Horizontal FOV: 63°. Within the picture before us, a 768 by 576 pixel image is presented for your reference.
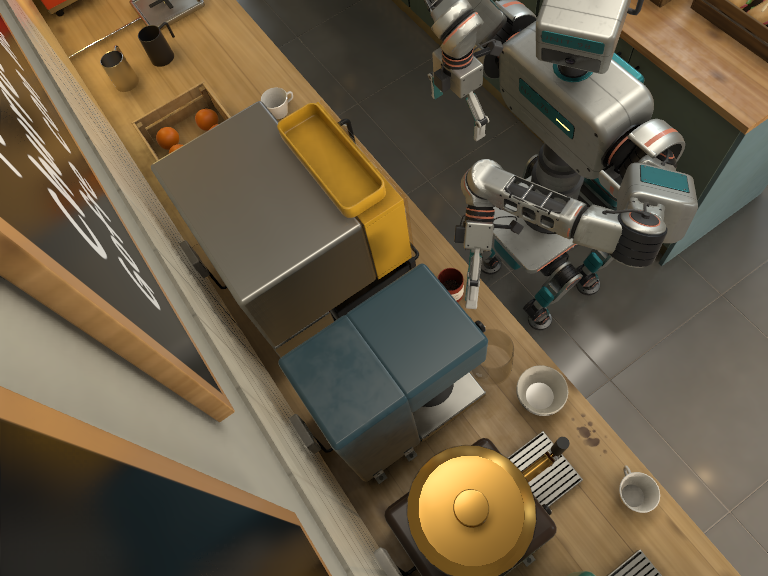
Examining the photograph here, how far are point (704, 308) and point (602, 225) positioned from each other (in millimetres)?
1608

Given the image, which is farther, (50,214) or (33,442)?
(50,214)

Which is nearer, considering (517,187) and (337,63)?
(517,187)

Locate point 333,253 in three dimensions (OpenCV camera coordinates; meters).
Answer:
(-0.105, -0.072, 1.312)

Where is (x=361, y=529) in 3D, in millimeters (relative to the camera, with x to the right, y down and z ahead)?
(-47, 508, 1330)

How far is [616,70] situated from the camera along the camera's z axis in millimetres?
1534

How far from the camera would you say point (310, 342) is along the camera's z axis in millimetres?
1245

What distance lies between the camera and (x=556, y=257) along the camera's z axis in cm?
213.9

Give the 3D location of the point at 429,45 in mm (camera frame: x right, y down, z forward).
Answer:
(240, -1279, 3335)

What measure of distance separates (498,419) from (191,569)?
1.351 metres

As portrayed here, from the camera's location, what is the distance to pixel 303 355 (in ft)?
4.052

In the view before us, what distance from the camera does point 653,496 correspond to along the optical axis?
140.6 cm

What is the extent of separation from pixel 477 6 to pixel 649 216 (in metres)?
0.708

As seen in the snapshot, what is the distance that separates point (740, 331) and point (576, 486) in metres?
1.452

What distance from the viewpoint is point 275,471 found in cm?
81.2

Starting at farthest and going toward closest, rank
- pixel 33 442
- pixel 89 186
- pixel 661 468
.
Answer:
pixel 661 468, pixel 89 186, pixel 33 442

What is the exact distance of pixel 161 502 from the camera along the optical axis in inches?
11.49

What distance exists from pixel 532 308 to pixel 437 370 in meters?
1.232

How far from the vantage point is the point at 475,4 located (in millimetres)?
1553

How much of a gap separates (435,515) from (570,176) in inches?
47.11

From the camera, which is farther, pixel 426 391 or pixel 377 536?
pixel 377 536

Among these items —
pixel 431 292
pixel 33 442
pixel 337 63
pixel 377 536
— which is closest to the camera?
pixel 33 442

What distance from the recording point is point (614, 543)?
4.645 feet
